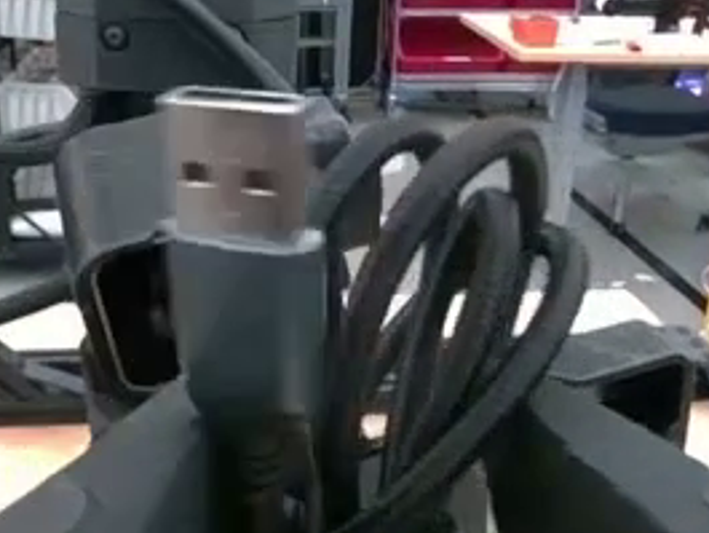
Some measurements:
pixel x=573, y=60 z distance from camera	229 cm
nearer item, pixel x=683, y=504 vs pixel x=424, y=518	pixel x=683, y=504
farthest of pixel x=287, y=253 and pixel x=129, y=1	pixel x=129, y=1
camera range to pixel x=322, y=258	9 cm
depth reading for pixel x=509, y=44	235 cm
